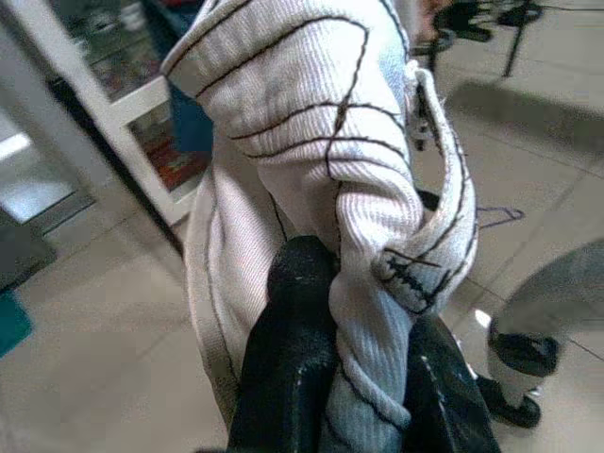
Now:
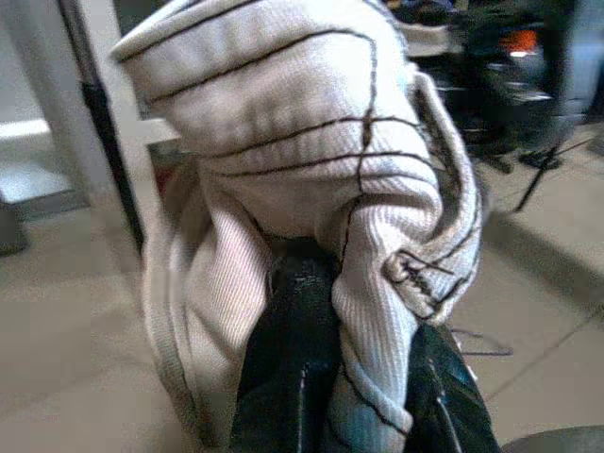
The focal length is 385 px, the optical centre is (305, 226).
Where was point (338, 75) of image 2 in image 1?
moved
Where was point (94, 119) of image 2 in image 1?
[70, 112]
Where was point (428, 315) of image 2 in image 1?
on the gripper
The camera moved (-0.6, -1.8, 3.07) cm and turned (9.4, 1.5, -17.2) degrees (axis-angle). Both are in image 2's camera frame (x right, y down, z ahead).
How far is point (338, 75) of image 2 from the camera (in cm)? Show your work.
Same point in image 1: it moved, so can't triangulate
Depth ≈ 6.2 cm
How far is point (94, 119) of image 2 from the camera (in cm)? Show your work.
Same point in image 1: (70, 112)
Lens distortion: small
With the camera's turn undone = (70, 112) rotated by (-9.4, -1.5, 17.2) degrees = (102, 113)
Parallax in x = 102 - 94 = 8 px, too small to triangulate
Depth ≈ 52.2 cm
